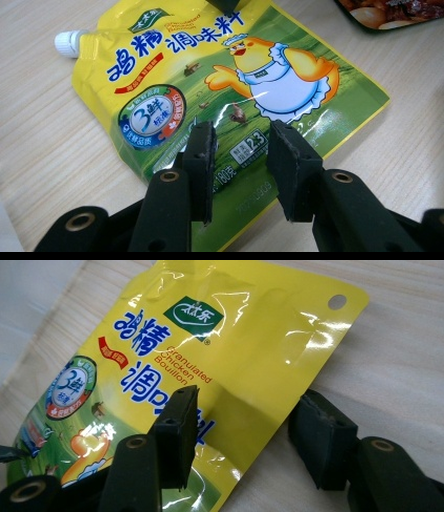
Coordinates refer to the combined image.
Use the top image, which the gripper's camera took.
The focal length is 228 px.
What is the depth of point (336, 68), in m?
0.130
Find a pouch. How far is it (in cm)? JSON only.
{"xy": [209, 79], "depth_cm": 13.0}
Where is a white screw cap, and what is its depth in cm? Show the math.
Location: (67, 43)
Edge pixels: (64, 54), (72, 30)
Size in pixels = √((72 − 64)² + (54 − 30)²) = 25 px
True size ≈ 2.0 cm
Depth = focal length × true size ÷ size in pixels = 228 × 2.0 ÷ 25 = 18.2 cm
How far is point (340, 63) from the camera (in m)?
0.134
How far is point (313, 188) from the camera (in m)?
0.071
